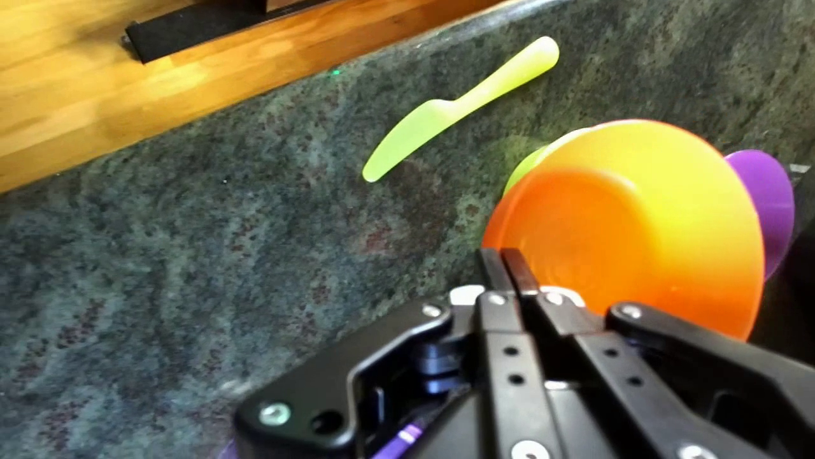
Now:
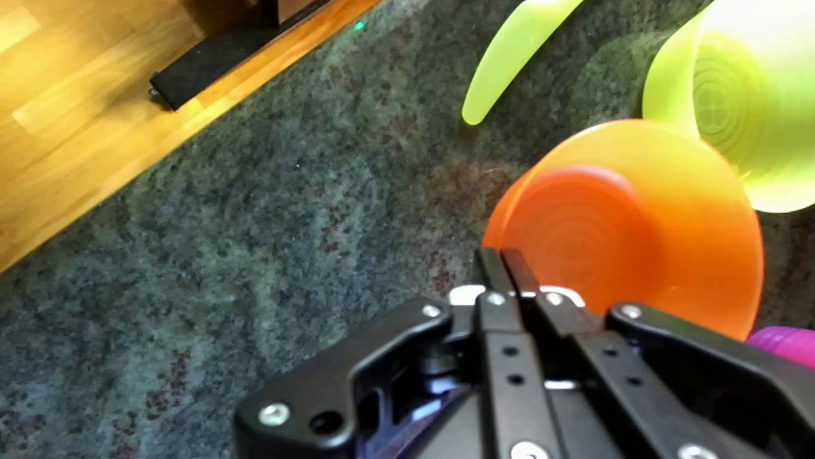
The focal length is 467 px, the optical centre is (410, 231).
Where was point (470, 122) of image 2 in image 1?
[367, 179]
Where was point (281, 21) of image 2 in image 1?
[269, 10]
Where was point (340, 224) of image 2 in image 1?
[248, 232]
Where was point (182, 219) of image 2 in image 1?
[122, 201]
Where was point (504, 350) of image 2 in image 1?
on the gripper
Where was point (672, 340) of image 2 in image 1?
on the gripper
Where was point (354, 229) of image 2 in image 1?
[258, 238]
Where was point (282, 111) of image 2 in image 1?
[222, 138]
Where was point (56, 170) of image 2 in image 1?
[6, 88]
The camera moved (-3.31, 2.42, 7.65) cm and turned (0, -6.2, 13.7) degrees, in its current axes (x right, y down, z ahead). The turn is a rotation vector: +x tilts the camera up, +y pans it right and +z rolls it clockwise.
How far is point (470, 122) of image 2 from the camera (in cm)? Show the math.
In image 1: (367, 179)
Lens distortion: small
Corrected for the turn = (367, 179) rotated by (0, 6.2, -13.7) degrees = (406, 185)
Parallax in x = 406 − 470 = -64 px
Pixels from centre = 406 − 410 = -4 px
Depth = (focal length × move right − pixels from centre × move ahead) / parallax = (467 × (-3.31) − (-4) × 7.65) / (-64) = (-1545.77 − (-30.6)) / (-64) = -1515.17 / (-64) = 23.7 cm
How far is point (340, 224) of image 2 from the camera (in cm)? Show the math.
In image 1: (248, 232)
Lens distortion: small
Corrected for the turn = (248, 232) rotated by (0, 6.2, -13.7) degrees = (307, 263)
Parallax in y = 263 − 224 = 39 px
Pixels from centre = 263 − 231 = 32 px
Depth = (focal length × move down − pixels from centre × move ahead) / parallax = (467 × 2.42 − 32 × 7.65) / 39 = (1130.14 − 244.8) / 39 = 885.34 / 39 = 22.7 cm
